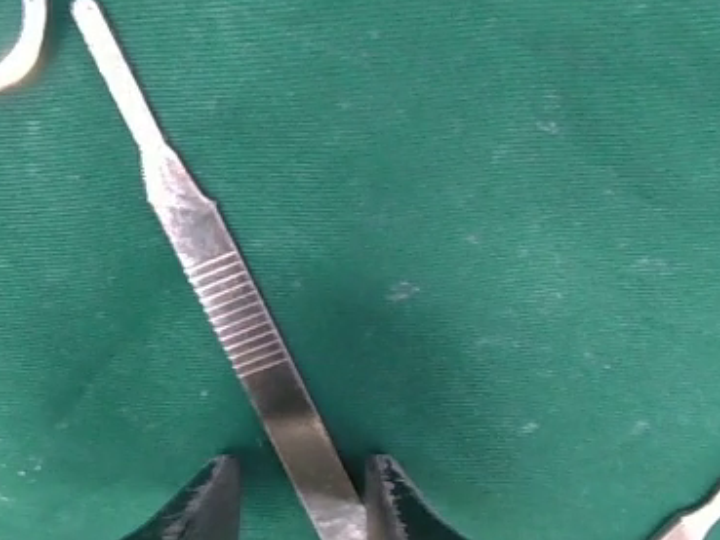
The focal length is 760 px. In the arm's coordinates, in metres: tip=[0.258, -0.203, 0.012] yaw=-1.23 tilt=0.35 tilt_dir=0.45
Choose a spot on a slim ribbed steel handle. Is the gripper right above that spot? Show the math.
Slim ribbed steel handle: pixel (221, 289)
Going straight down, the gripper lands at: (304, 469)
Offset right in the image ~ -0.014 m
Offset up in the image ~ 0.039 m
Image right, in the arm's axes = (cos(yaw), sin(yaw)) = (cos(-1.23), sin(-1.23)) = (0.334, -0.942)
Image up, in the arm's axes = (-sin(yaw), cos(yaw)) = (0.942, 0.334)
Move = offset right * image right + offset up * image up = -0.014 * (0.334, -0.942) + 0.039 * (0.942, 0.334) = (0.032, 0.026) m
Goal = tip + move = (0.258, -0.203) + (0.032, 0.026) = (0.290, -0.177) m
Length of the move = sqrt(0.032**2 + 0.026**2) = 0.041 m
Lined up (within 0.02 m)? 0.041 >= 0.02, so no
